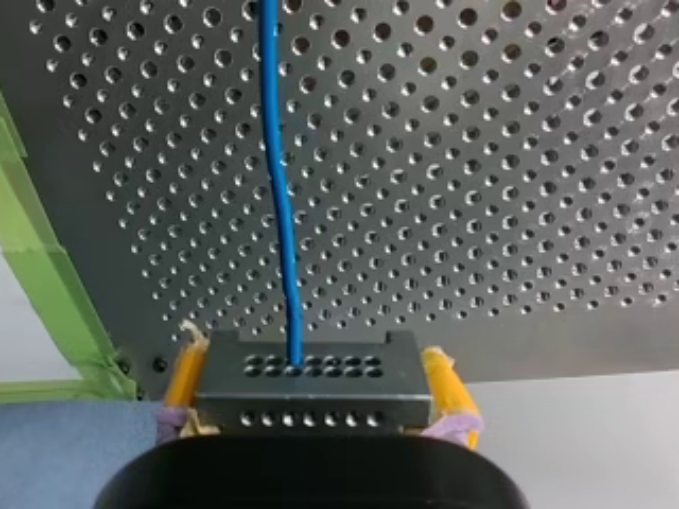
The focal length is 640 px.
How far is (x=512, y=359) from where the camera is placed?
442 mm

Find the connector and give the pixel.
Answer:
(312,365)

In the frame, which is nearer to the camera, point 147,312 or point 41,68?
point 41,68

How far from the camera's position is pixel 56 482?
1.952 feet

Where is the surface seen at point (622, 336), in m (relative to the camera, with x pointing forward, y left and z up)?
(0.410, -0.177, -0.051)

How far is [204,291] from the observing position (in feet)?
1.363

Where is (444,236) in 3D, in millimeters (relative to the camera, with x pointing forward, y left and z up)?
(379, -61, 10)

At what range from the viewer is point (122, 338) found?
443mm

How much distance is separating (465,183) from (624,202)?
8.3 cm

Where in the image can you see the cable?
[276,160]

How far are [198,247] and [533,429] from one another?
36.6 centimetres

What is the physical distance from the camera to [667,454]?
23.31 inches

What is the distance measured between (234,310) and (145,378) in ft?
0.336

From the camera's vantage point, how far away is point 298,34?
0.997 feet

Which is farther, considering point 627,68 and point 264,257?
point 264,257

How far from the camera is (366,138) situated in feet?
1.112

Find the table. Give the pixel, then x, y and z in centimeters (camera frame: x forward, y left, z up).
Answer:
[510, 149], at (33.6, -8.8, 5.4)

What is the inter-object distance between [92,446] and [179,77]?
1.391 feet

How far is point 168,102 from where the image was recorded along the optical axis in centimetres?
32.9
